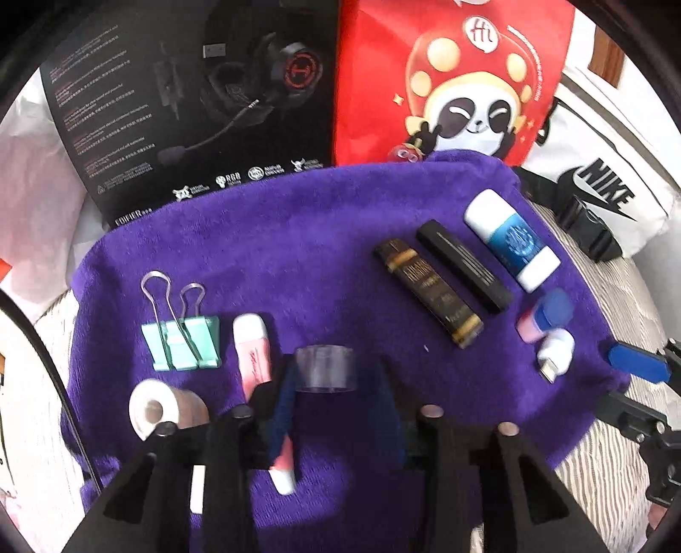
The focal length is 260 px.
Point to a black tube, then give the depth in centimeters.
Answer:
(464, 264), 15.1 centimeters

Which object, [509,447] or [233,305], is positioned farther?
[233,305]

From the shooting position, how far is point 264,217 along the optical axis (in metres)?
0.158

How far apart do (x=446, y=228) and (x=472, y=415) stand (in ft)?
0.433

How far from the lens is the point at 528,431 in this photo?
108mm

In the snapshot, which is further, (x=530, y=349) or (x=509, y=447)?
(x=530, y=349)

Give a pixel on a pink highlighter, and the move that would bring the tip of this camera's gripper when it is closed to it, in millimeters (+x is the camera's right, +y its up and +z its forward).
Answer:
(256, 353), offset (-38, 7, -13)

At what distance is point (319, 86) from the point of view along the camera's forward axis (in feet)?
0.448

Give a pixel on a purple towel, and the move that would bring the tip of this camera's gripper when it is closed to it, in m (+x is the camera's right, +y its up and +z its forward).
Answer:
(298,238), offset (-0.024, 0.071, 0.035)

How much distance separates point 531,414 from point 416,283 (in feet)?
0.367

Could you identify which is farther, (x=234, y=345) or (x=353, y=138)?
(x=353, y=138)

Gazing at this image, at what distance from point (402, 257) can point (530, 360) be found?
10.9 centimetres

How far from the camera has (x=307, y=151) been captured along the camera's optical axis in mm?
182

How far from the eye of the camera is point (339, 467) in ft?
0.339

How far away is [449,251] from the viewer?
0.512 feet

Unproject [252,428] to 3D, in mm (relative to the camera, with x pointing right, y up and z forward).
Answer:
(-26, -41, 70)

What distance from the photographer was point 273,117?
0.148 metres

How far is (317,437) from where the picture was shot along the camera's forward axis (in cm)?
11.0

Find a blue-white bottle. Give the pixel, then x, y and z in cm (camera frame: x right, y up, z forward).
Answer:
[511, 238], at (11.8, 3.8, 14.4)

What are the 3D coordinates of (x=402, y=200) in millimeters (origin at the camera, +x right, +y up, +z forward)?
(48, 69, 177)

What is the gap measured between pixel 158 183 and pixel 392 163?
17.7 cm

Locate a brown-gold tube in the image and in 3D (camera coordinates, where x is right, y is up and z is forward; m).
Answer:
(428, 292), at (0.052, 0.002, 0.141)

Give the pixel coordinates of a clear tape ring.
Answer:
[326, 368]
